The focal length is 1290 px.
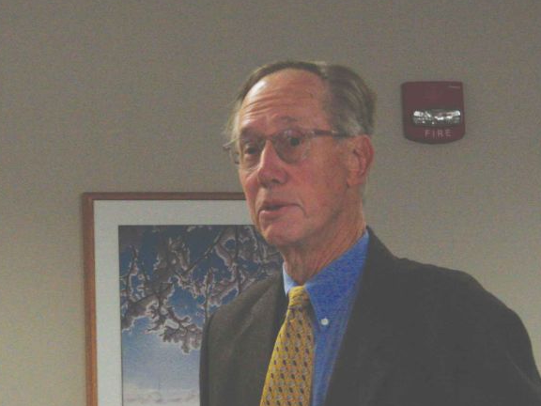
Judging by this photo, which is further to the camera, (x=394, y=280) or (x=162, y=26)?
(x=162, y=26)

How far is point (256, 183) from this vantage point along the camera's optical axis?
1656mm

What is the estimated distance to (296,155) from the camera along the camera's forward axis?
5.47 feet

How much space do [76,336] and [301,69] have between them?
5.39 ft

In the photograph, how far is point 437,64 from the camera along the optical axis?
11.5 feet

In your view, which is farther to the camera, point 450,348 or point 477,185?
point 477,185

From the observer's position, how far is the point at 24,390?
3.16 meters

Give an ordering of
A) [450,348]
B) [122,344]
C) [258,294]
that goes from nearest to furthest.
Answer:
[450,348], [258,294], [122,344]

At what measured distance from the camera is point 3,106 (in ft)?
10.7

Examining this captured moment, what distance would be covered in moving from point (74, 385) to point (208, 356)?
1.41 meters

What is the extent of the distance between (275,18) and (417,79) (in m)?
0.42

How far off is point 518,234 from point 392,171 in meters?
0.38

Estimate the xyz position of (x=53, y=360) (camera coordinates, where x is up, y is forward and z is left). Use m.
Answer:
(-0.39, 3.19, 0.54)

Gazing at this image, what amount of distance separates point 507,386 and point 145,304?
1.83 m

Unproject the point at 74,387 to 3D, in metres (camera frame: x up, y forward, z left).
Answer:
(-0.46, 3.18, 0.48)

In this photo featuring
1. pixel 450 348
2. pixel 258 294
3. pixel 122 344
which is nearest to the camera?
pixel 450 348

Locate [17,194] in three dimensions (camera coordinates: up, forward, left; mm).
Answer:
(22, 3229, 634)

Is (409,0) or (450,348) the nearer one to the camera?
(450,348)

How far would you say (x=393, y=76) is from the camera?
3471 mm

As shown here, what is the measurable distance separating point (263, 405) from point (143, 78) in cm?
187

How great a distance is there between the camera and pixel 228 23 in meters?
3.42

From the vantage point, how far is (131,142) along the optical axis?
10.9ft

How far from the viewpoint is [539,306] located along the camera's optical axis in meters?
3.43
